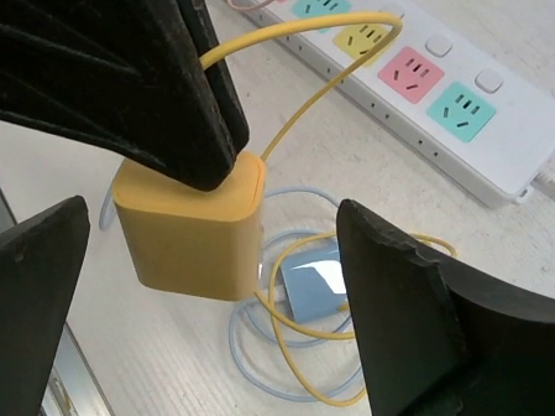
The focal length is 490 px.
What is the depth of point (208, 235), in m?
0.130
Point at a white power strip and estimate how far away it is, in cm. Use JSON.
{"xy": [480, 123], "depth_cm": 31.9}
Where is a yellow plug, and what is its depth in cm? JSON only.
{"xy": [194, 240], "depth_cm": 13.3}
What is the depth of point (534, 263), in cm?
31.5
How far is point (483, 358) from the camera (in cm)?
6.4
